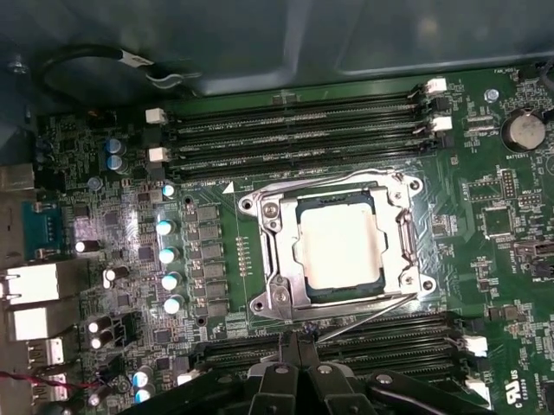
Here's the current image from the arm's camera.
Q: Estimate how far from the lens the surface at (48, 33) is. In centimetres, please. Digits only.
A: 12.4
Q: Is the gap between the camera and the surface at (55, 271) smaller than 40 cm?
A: yes
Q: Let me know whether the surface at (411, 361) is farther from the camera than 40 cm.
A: no
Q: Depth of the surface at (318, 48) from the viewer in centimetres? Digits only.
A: 16.1
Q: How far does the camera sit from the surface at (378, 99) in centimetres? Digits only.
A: 19.2
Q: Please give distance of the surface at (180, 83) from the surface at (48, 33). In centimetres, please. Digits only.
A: 6.5
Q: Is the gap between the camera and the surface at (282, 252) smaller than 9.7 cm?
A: no
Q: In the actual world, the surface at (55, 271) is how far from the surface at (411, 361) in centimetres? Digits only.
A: 18.6
